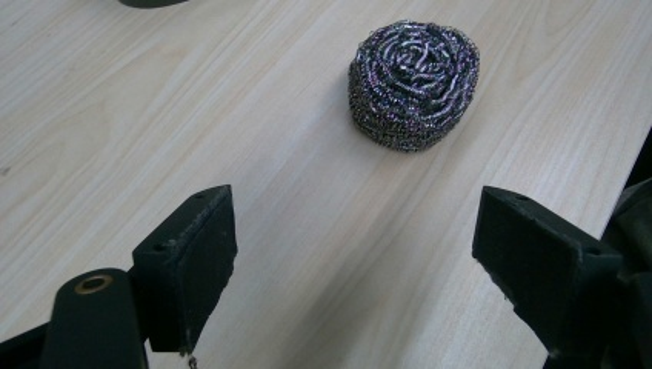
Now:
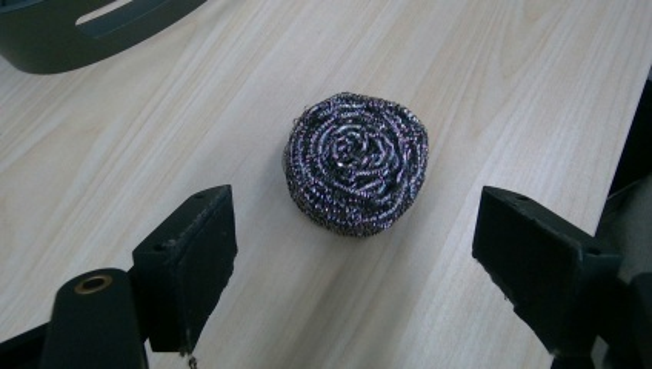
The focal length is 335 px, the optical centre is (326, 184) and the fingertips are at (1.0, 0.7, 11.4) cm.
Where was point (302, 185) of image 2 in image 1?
[366, 86]
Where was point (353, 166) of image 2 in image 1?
[413, 70]
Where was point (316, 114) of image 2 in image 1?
[382, 33]
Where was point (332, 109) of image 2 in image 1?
[397, 29]
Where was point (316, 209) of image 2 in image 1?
[378, 107]
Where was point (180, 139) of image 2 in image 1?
[253, 65]
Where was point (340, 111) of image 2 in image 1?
[404, 30]
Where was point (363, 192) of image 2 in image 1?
[421, 91]
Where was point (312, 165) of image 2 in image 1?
[378, 69]
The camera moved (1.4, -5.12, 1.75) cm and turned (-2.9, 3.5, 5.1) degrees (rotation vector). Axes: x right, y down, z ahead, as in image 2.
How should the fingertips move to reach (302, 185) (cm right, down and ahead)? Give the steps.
Same point in image 1: (366, 86)
Lens distortion: small
With the camera's turn undone = (366, 86) rotated by (2.9, -3.5, -5.1) degrees = (336, 66)
Parallax in y = 66 - 185 = -119 px
Pixels from centre = 66 - 184 = -118 px
Depth = (focal length × move down - pixels from centre × move ahead) / parallax = (335 × (-5.12) - (-118) × 1.75) / (-119) = (-1715.2 - (-206.5)) / (-119) = -1508.7 / (-119) = 12.7 cm
Right of the camera = (x - centre x) × depth / focal length = (302 - 326) × 12.7 / 335 = -0.9 cm
Down from the camera = (y - centre y) × depth / focal length = (185 - 184) × 12.7 / 335 = 0.0 cm
From the fingertips = (right, down, depth) - fingertips = (-0.9, 0.0, 12.7) - (1.0, 0.7, 11.4) = (-1.9, -0.7, 1.3) cm
Is that point where the fingertips would close? no
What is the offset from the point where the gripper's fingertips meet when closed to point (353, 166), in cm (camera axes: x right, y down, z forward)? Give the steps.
Same point in image 1: (413, 70)
Lens distortion: small
With the camera's turn undone = (413, 70) rotated by (2.9, -3.5, -5.1) degrees = (382, 46)
Parallax in y = 46 - 166 = -120 px
Pixels from centre = 46 - 184 = -138 px
Depth = (focal length × move down - pixels from centre × move ahead) / parallax = (335 × (-5.12) - (-138) × 1.75) / (-120) = (-1715.2 - (-241.5)) / (-120) = -1473.7 / (-120) = 12.3 cm
Right of the camera = (x - centre x) × depth / focal length = (353 - 326) × 12.3 / 335 = 1.0 cm
Down from the camera = (y - centre y) × depth / focal length = (166 - 184) × 12.3 / 335 = -0.7 cm
From the fingertips = (right, down, depth) - fingertips = (1.0, -0.7, 12.3) - (1.0, 0.7, 11.4) = (0.0, -1.4, 0.9) cm
Is that point where the fingertips would close? maybe
